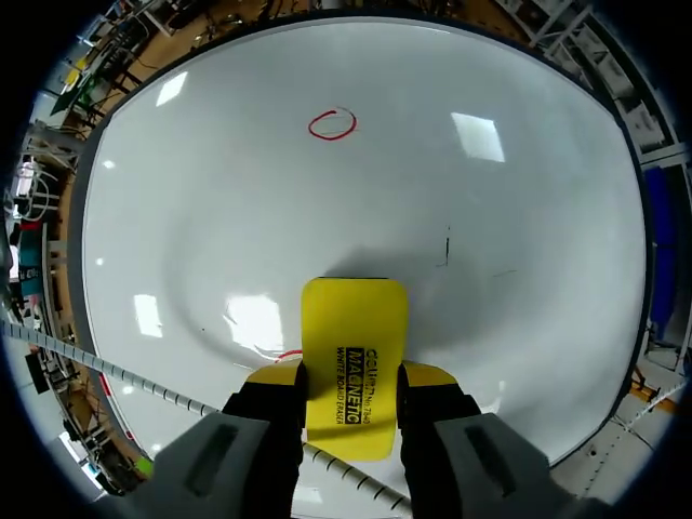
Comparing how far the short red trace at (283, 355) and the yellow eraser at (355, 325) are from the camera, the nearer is the yellow eraser.
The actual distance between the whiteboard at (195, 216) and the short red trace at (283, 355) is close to 120 mm.
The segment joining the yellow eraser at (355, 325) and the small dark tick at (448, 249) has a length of 79 mm.
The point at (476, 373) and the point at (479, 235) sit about 99 mm from each other.
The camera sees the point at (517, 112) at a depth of 126 mm.
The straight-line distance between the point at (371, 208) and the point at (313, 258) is 47 mm.
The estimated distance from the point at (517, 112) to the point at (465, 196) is 114 mm.
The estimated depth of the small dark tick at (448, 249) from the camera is 133 mm.
